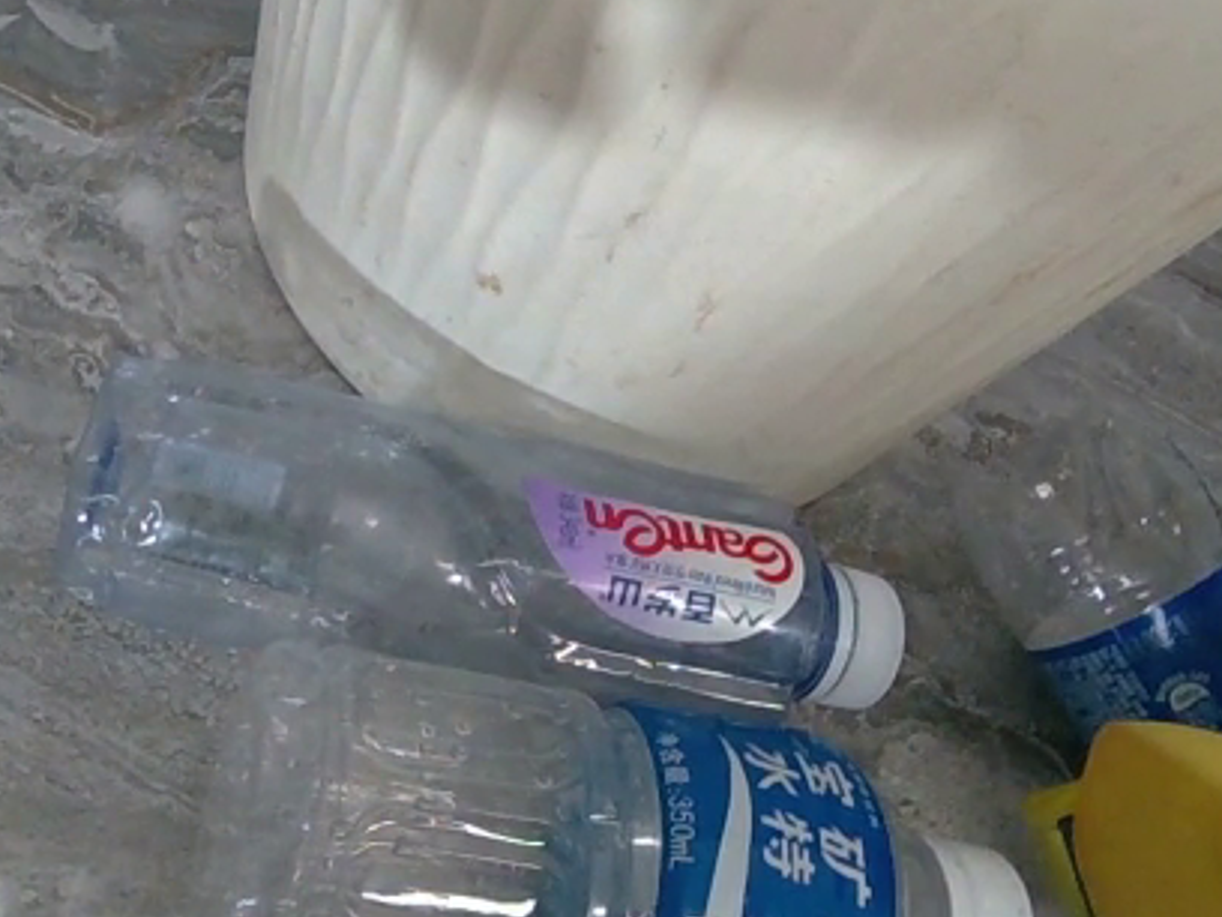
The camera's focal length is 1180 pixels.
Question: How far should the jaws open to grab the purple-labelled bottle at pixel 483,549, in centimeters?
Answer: Something like 4.8 cm.

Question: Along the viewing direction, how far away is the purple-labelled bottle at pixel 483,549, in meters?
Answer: The camera is 0.232 m from the purple-labelled bottle at pixel 483,549.

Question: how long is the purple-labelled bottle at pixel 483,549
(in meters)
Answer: Somewhere around 0.174 m.

